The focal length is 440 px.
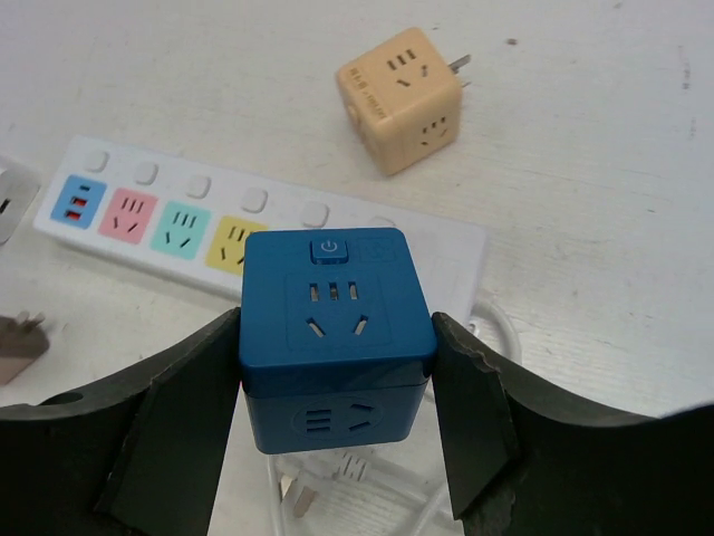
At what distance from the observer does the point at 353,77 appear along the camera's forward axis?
0.829ft

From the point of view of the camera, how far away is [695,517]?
0.039 meters

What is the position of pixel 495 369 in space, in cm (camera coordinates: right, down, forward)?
(3.0, 2.1, 9.6)

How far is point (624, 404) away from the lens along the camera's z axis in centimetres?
23.9

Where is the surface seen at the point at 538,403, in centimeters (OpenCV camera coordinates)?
(3.1, 2.2, 7.5)

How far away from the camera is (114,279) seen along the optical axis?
314 millimetres

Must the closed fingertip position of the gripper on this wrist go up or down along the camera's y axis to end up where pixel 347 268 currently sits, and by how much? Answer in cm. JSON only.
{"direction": "up", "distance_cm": 1.9}

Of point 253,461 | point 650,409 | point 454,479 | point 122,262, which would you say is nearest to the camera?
point 454,479

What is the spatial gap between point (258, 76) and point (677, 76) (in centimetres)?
29.0

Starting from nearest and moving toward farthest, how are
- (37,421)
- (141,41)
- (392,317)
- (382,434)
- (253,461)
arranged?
(37,421) → (392,317) → (382,434) → (253,461) → (141,41)

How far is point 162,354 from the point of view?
103 mm

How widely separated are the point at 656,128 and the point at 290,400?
0.283 m

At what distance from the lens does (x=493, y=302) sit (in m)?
0.264

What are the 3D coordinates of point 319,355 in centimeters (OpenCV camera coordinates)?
(-1.1, 2.3, 12.4)

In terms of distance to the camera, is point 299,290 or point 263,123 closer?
point 299,290

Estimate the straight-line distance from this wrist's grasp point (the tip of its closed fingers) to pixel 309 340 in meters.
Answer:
0.023

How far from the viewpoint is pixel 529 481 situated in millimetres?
67

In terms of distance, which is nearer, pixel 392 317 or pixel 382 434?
pixel 392 317

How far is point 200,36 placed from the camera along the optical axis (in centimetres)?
35.6

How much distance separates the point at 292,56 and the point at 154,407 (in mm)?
319

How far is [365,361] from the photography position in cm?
12.5

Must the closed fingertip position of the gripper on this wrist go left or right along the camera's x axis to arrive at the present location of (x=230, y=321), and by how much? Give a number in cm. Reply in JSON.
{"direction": "left", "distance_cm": 3.2}

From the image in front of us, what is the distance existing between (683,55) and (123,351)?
0.422 metres

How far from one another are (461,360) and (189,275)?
0.210 meters

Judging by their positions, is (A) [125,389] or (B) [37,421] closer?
(B) [37,421]

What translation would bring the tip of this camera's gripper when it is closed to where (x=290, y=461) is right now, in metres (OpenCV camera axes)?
(-0.030, 0.086, 0.090)

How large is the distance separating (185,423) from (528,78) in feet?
0.994
